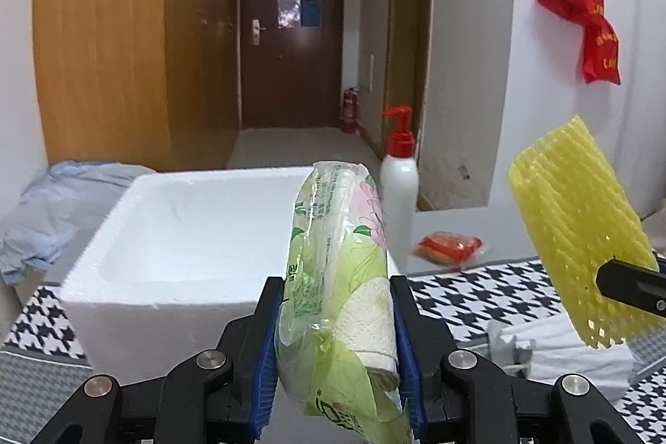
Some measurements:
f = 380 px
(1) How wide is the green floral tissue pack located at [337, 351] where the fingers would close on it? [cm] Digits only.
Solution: 2.9
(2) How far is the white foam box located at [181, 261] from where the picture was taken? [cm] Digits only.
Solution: 31.9
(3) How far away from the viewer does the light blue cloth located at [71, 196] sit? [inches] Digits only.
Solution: 43.8
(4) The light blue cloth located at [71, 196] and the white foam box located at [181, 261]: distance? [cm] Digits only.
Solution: 112.0
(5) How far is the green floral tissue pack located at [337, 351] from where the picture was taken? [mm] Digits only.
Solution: 81
